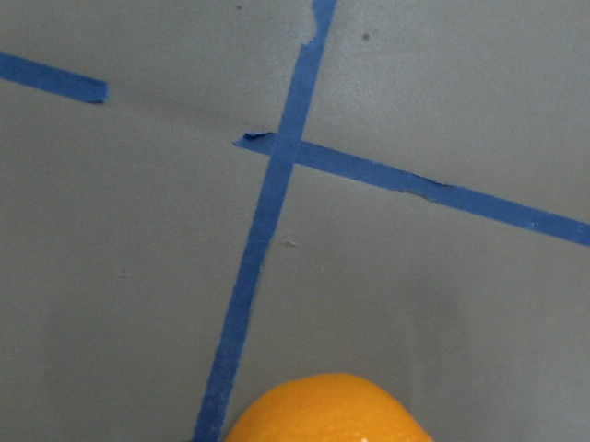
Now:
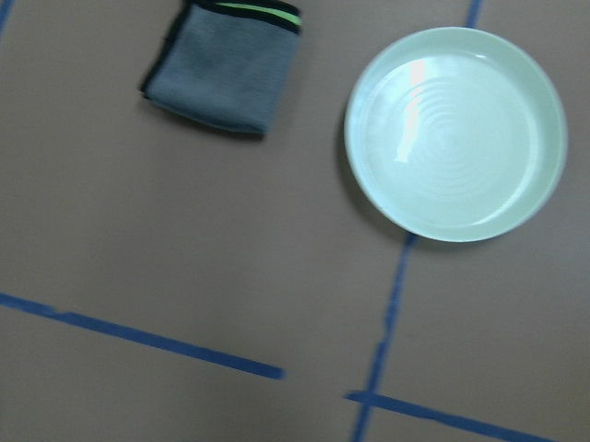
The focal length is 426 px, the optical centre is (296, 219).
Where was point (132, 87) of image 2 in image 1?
out of view
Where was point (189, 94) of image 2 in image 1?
out of view
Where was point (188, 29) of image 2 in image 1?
out of view
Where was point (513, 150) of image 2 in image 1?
out of view
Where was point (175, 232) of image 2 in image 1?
out of view
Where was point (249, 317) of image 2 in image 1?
out of view
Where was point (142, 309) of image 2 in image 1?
out of view
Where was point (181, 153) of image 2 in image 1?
out of view
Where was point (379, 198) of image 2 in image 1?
out of view
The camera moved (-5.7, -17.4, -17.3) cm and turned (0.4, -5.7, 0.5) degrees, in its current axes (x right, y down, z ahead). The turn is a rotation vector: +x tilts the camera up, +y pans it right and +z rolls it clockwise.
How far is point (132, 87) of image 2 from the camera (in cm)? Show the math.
Match in image 1: out of view, so can't triangulate
Estimated depth: about 36.7 cm
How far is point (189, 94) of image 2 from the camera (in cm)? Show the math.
Match in image 1: out of view, so can't triangulate
Estimated depth: about 34.7 cm
